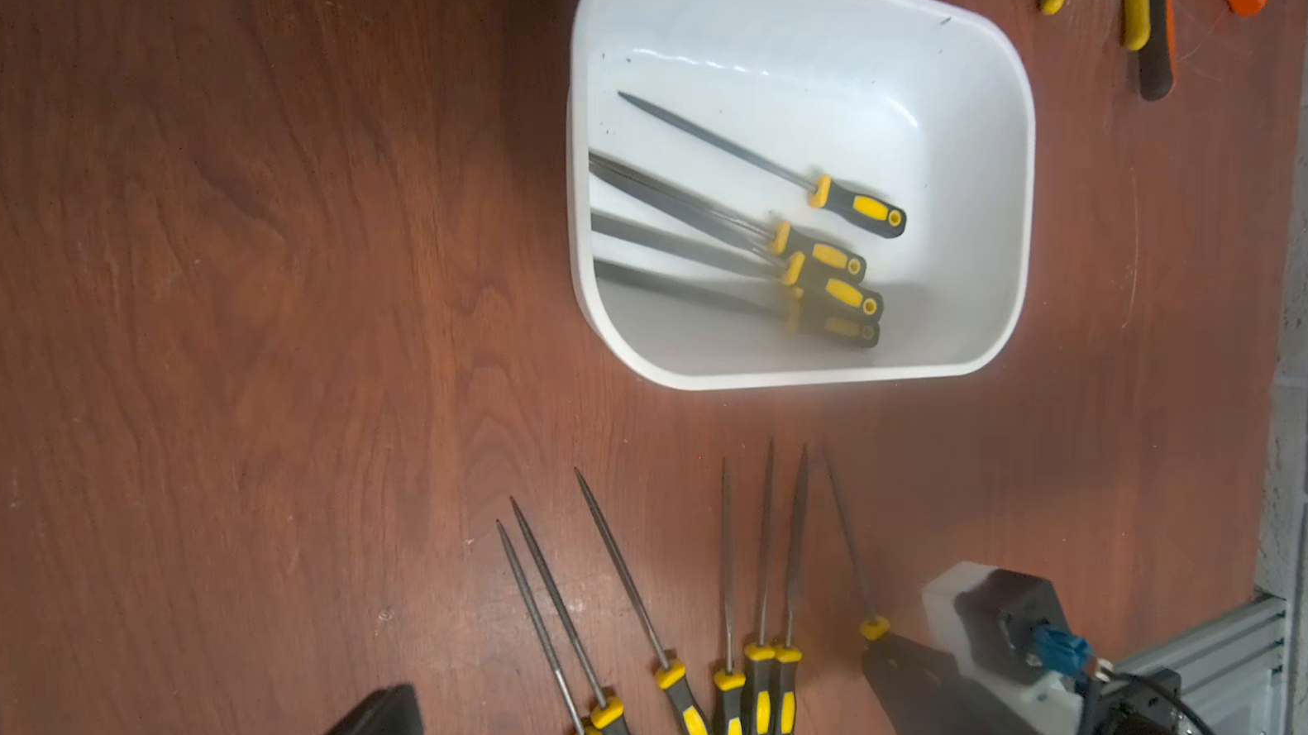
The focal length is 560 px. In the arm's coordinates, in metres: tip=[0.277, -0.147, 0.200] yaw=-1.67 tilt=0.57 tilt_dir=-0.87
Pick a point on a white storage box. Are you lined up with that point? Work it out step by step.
White storage box: pixel (854, 78)
Going straight down, the gripper lands at: (520, 469)
Offset right in the picture ≈ 0.183 m
Offset up in the picture ≈ 0.196 m
Picture right, in the arm's axes = (cos(yaw), sin(yaw)) = (cos(-1.67), sin(-1.67)) = (-0.099, -0.995)
Picture up, in the arm's axes = (-sin(yaw), cos(yaw)) = (0.995, -0.099)
Move = offset right * picture right + offset up * picture up = 0.183 * (-0.099, -0.995) + 0.196 * (0.995, -0.099) = (0.177, -0.201) m
Target = tip + move = (0.277, -0.147) + (0.177, -0.201) = (0.454, -0.348) m
Distance to move = sqrt(0.177^2 + (-0.201)^2) = 0.268 m
Lined up (within 0.02 m)? 0.268 >= 0.02, so no
